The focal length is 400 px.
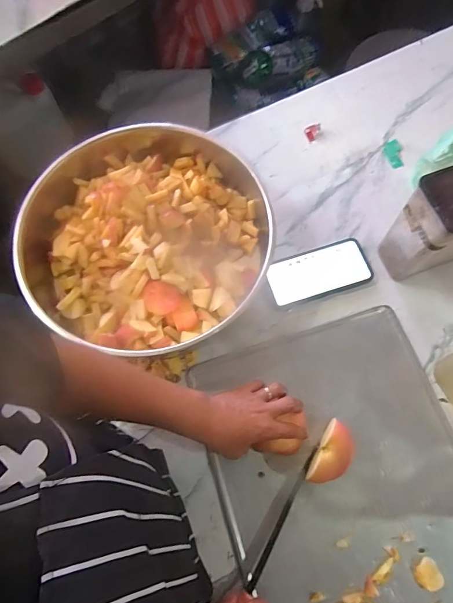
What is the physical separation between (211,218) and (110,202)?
15.4cm

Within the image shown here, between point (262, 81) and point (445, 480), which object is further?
point (262, 81)

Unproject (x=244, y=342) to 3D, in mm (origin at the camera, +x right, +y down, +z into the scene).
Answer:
(27, 63, 613)

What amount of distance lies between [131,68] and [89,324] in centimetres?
152.3

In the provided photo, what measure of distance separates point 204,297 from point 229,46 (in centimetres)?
146.5

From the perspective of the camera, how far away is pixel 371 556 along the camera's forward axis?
0.51 meters

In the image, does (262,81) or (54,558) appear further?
(262,81)

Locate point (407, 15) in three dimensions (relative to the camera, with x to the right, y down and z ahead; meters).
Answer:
(0.732, -1.156, 1.611)

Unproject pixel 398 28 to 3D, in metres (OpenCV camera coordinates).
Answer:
(0.709, -1.129, 1.644)

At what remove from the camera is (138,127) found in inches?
24.87

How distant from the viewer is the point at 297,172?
0.72m

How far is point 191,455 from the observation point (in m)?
0.56

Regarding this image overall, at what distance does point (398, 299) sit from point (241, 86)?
1.36 m

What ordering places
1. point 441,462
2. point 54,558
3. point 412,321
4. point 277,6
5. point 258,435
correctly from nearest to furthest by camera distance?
point 54,558, point 258,435, point 441,462, point 412,321, point 277,6

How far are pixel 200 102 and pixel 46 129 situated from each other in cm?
63.0

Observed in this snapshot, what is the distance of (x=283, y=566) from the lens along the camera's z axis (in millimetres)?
509

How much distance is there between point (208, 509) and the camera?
1.786 feet

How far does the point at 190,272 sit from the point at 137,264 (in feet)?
0.25

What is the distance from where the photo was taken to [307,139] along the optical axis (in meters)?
0.75

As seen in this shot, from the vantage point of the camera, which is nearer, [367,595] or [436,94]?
[367,595]

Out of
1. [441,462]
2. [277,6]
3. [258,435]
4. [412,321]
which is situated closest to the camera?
[258,435]

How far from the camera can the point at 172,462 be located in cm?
55.9

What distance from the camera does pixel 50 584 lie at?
0.700 ft
